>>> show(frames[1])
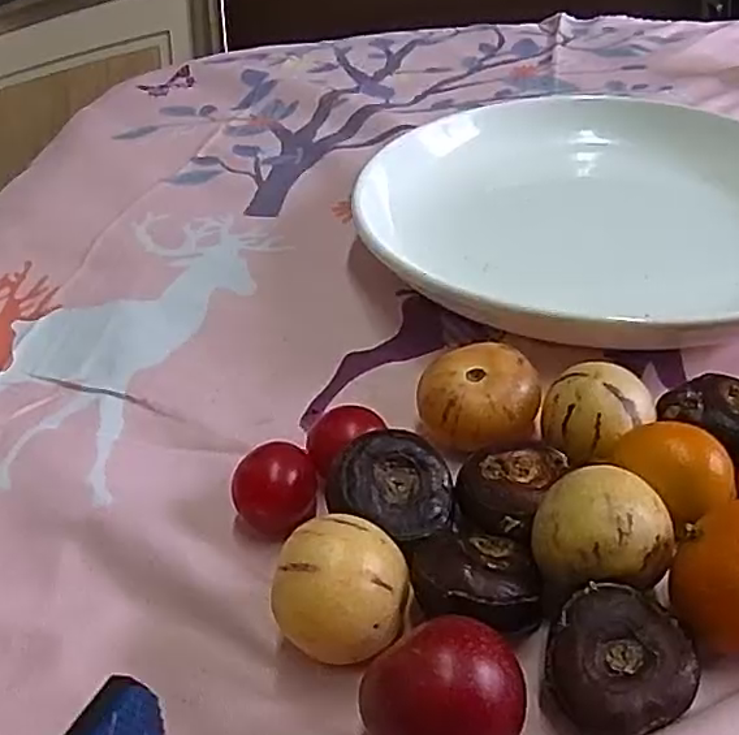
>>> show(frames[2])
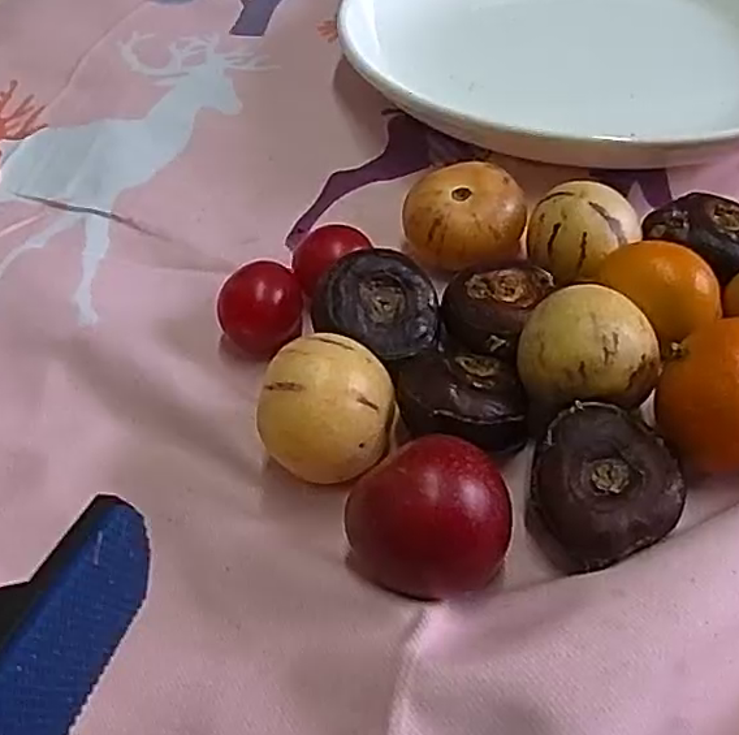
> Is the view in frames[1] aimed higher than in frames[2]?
yes
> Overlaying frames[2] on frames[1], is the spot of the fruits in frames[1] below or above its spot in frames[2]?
below
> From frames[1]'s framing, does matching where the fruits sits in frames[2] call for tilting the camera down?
yes
